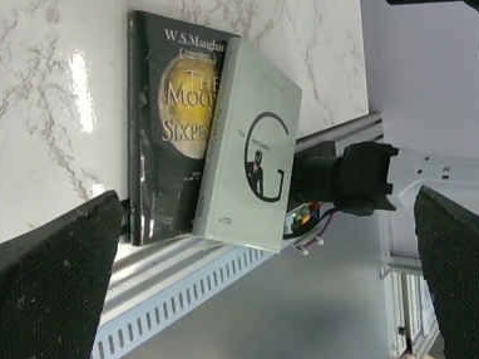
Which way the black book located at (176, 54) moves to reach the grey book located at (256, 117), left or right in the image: right.
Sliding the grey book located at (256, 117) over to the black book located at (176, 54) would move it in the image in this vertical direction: up.
